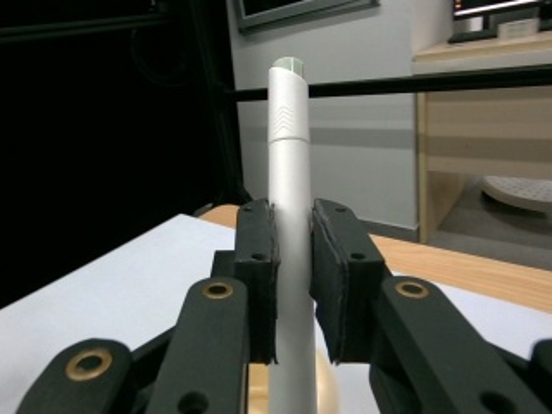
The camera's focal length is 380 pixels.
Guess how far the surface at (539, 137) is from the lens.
1.20 m
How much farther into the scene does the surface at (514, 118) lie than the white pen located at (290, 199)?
1.11 m
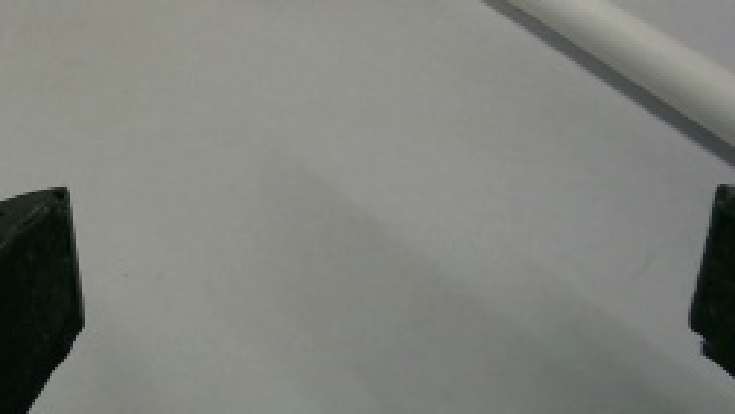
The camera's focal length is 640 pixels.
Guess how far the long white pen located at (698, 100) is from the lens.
0.14 m
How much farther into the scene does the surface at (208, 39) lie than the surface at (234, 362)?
0.04 m
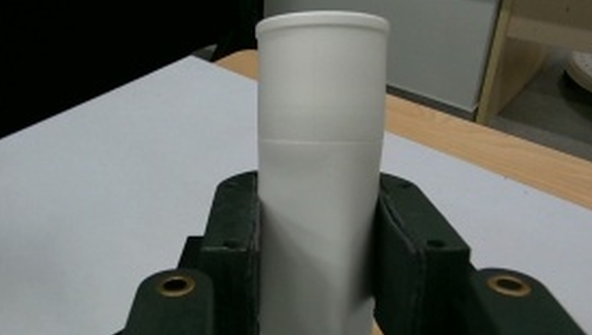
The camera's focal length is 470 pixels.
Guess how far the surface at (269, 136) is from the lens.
0.09 m
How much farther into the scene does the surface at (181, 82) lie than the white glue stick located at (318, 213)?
0.45 m
